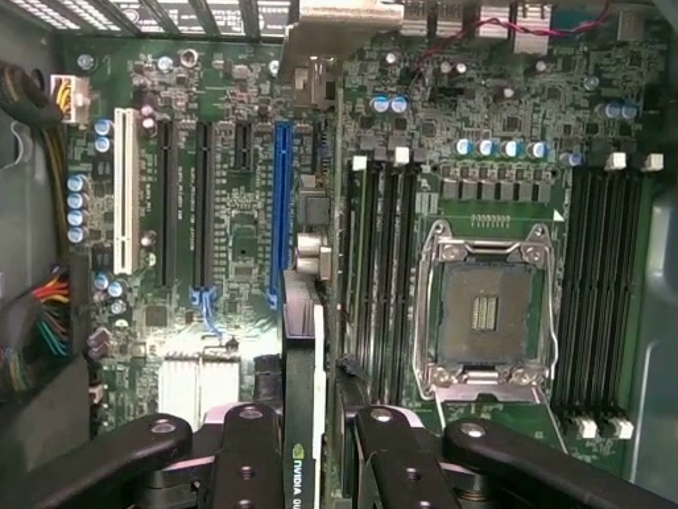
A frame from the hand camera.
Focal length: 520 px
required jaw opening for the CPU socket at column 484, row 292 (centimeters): 7.8
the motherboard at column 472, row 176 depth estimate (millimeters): 283
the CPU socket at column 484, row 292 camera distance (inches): 11.3
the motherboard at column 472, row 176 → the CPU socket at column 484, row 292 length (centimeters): 6.5
